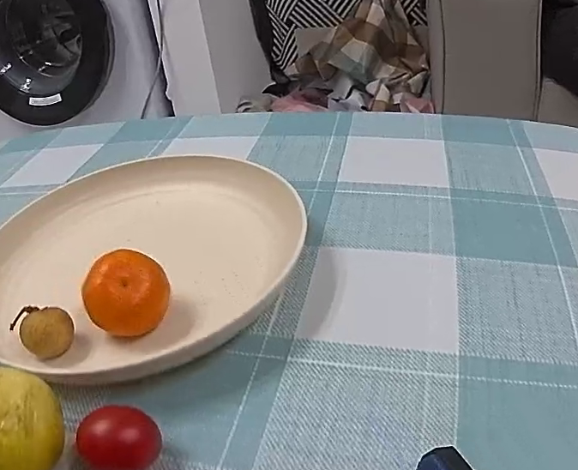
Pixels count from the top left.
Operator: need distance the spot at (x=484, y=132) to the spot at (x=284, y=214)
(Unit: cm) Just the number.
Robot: 23.0
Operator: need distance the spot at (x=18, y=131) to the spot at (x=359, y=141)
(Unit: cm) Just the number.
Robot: 163.4
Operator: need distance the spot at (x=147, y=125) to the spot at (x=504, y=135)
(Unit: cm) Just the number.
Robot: 33.6
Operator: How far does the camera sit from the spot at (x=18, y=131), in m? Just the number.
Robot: 1.677
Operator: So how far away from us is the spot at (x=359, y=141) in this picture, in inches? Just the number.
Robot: 16.9
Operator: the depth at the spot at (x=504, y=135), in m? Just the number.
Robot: 0.428
